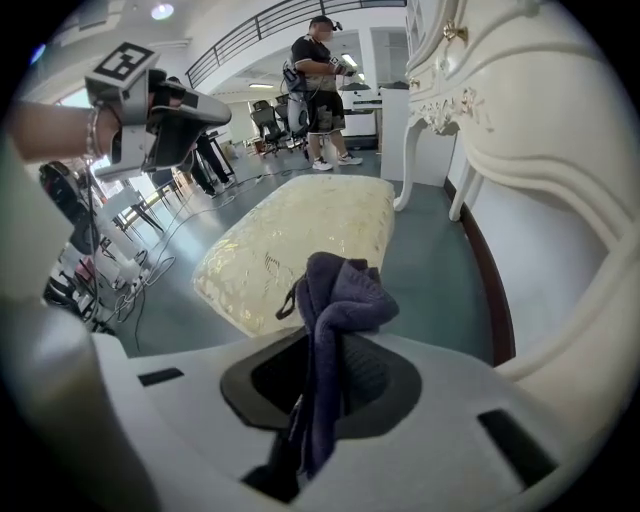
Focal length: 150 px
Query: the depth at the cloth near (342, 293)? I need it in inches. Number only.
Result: 4.1
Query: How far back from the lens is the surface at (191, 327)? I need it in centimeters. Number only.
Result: 53.4
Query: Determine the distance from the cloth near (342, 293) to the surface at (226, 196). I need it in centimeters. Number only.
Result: 200.6
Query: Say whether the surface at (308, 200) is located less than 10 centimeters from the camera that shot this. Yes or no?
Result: no
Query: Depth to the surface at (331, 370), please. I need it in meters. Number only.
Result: 0.083
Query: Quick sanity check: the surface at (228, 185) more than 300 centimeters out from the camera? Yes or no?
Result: no
